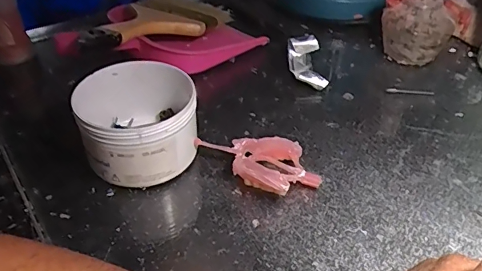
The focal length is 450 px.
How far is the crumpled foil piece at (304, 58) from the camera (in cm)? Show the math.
Edges: (305, 33), (320, 90)
Actual size ≈ 6.2 cm
Size in the image = √((320 − 305)² + (90 − 33)²) = 59 px
Depth = focal length × actual size ÷ size in the image = 450 × 6.2 ÷ 59 = 47.3 cm
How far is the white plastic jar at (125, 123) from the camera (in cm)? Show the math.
Edges: (70, 103), (197, 103)
Actual size ≈ 10.1 cm
Size in the image = 197 − 70 = 127 px
Depth = focal length × actual size ÷ size in the image = 450 × 10.1 ÷ 127 = 35.8 cm
